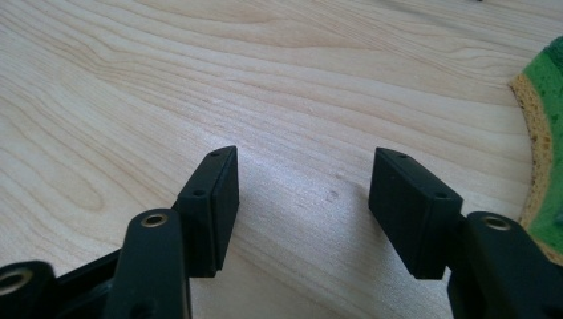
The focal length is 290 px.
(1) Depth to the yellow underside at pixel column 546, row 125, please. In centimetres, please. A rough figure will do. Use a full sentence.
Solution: Looking through the camera, the yellow underside at pixel column 546, row 125 is about 12 centimetres away.
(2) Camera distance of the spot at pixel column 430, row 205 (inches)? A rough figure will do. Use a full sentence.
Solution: From the lens, the spot at pixel column 430, row 205 is about 3 inches away.
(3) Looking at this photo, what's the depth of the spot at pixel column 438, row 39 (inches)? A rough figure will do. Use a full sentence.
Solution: Looking through the camera, the spot at pixel column 438, row 39 is about 6 inches away.
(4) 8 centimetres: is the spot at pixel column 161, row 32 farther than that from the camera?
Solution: Yes
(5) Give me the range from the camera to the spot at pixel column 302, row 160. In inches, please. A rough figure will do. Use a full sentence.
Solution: The distance between the lens and the spot at pixel column 302, row 160 is 5 inches.
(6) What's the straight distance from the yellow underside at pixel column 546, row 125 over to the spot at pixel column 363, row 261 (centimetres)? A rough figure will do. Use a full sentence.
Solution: The distance of the yellow underside at pixel column 546, row 125 from the spot at pixel column 363, row 261 is about 9 centimetres.
